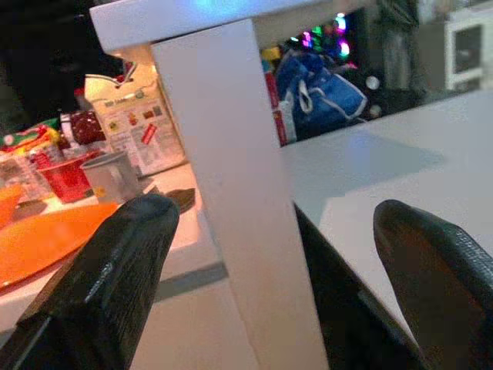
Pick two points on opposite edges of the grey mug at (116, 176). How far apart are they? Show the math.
Physical span ≈ 7.4 cm
Edge pixels: (92, 188), (132, 169)
Apparent span = √((132 - 92)² + (188 - 169)²) = 44 px
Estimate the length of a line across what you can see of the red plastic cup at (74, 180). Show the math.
Physical span ≈ 8.0 cm
Edge pixels: (68, 160), (81, 198)
Apparent span = √((81 - 68)² + (198 - 160)²) = 40 px
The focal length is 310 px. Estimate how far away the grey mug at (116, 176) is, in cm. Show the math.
Distance = focal length × physical span / apparent span = 310 × 7.4 / 44 = 52.1 cm
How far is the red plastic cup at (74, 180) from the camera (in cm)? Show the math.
Distance = focal length × physical span / apparent span = 310 × 8.0 / 40 = 62.0 cm
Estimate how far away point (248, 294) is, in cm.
37.2
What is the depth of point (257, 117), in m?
0.304
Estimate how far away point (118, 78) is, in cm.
66.2
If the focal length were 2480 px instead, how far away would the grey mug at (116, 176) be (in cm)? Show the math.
Distance = focal length × physical span / apparent span = 2480 × 7.4 / 44 = 417.1 cm
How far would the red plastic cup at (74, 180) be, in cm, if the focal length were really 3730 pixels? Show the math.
Distance = focal length × physical span / apparent span = 3730 × 8.0 / 40 = 746.0 cm
